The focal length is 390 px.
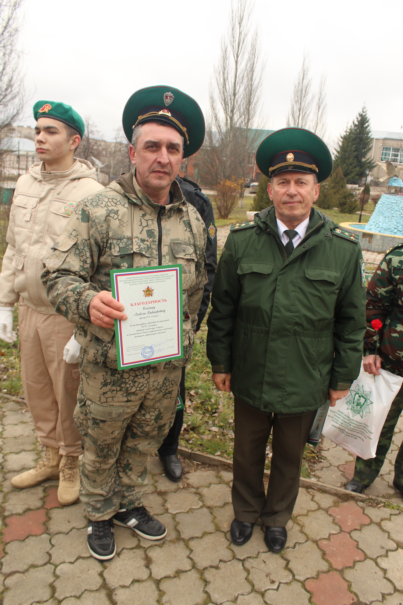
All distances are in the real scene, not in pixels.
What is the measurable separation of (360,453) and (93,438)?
1724 millimetres

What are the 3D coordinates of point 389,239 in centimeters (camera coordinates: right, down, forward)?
(635, -213, 1320)

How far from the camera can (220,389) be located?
96.2 inches

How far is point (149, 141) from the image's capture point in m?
1.85

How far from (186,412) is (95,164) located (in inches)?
989

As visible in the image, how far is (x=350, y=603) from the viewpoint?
6.70 feet

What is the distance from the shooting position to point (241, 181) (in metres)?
21.5

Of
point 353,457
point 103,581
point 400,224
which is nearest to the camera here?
point 103,581

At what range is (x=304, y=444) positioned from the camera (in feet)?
7.62

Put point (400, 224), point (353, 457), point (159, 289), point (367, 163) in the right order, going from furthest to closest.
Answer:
point (367, 163) > point (400, 224) > point (353, 457) > point (159, 289)

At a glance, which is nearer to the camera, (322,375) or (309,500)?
(322,375)

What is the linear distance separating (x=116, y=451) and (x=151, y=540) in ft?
2.12

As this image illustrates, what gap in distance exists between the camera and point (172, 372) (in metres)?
2.11

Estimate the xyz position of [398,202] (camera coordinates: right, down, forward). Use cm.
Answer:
(689, -349, 1367)

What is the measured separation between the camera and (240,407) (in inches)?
92.4

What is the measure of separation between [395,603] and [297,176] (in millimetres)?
2305

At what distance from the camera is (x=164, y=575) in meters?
2.12

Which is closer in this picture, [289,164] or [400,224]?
[289,164]

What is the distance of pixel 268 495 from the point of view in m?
2.41

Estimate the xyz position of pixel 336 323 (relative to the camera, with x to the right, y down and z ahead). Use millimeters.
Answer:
(763, 116, 2203)

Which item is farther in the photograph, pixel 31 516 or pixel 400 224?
pixel 400 224

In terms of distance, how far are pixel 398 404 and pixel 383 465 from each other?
88 centimetres

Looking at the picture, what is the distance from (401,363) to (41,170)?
8.46 feet
